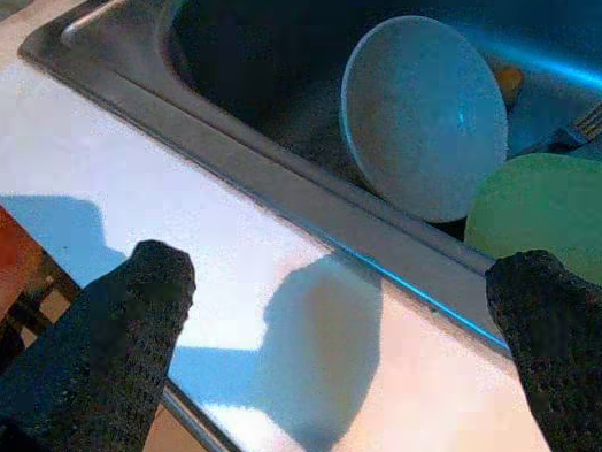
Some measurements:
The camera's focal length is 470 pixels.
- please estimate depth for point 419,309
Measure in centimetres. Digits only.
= 13.8
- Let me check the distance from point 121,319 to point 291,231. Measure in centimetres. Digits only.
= 9.3
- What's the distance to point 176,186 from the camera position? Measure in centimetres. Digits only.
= 18.2
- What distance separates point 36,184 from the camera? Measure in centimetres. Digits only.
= 19.9
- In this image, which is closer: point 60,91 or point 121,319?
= point 121,319
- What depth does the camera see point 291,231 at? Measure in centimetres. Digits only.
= 16.1
